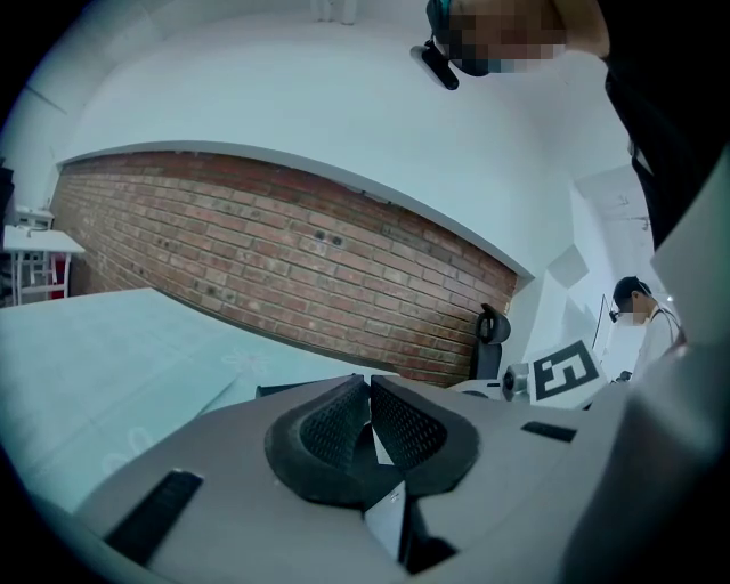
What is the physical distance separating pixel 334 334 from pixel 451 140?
0.997 meters

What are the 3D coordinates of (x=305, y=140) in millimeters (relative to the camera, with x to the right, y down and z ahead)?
(-214, -531, 472)

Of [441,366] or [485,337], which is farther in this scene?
[441,366]

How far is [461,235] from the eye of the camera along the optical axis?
0.694m

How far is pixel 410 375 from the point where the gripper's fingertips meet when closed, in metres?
0.784

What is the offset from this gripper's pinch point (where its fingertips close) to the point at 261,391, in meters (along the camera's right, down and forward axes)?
(-0.190, 0.123, 0.139)

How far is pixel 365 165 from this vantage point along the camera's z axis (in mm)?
522

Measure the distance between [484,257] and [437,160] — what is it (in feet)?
1.777

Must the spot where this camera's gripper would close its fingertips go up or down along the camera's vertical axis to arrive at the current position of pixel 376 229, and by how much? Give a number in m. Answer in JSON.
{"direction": "up", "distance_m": 0.309}

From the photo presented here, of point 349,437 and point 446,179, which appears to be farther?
point 446,179

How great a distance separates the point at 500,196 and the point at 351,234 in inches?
29.16

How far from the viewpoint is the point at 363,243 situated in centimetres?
68.2

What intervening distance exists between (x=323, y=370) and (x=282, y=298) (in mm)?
320

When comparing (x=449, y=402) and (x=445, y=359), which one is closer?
(x=449, y=402)

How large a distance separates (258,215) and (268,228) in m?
0.076

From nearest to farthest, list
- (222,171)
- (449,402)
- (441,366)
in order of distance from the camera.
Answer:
(449,402), (222,171), (441,366)

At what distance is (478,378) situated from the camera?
0.501m

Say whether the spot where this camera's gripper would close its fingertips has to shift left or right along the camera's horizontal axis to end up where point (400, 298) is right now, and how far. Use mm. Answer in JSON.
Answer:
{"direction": "right", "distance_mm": 143}

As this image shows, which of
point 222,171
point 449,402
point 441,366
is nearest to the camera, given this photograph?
point 449,402

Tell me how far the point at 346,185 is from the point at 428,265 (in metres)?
0.489

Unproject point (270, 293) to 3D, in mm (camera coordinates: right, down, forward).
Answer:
(-374, 9, 627)

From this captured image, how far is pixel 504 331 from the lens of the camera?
0.646m

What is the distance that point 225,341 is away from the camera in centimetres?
43.6

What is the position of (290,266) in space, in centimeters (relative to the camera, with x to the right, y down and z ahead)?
(-29.5, -9.8, 63.5)

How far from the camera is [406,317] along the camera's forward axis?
745 mm

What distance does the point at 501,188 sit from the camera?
64.3 cm

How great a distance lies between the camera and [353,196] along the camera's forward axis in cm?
65.4
